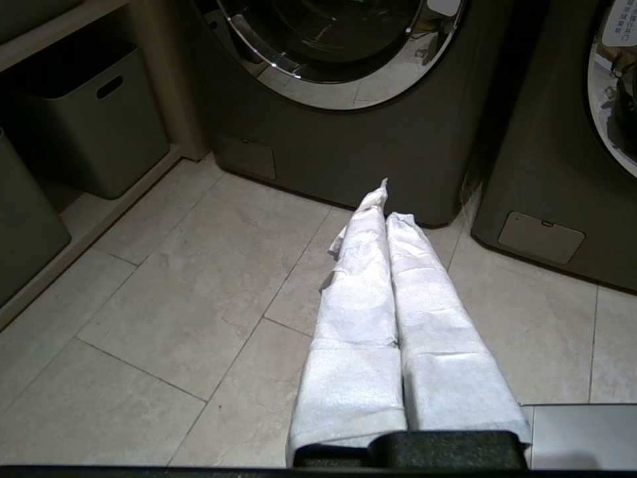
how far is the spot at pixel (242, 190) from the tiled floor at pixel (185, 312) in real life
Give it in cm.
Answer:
around 38.7 cm
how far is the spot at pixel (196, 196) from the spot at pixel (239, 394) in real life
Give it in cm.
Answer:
around 57.4 cm
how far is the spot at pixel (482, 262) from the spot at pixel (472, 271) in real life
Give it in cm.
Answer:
around 4.0 cm
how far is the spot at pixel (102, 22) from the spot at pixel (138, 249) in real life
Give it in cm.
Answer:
around 52.9 cm
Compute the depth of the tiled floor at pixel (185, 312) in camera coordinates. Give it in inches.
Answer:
around 38.8 in
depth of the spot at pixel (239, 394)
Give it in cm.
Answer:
around 86.4 cm
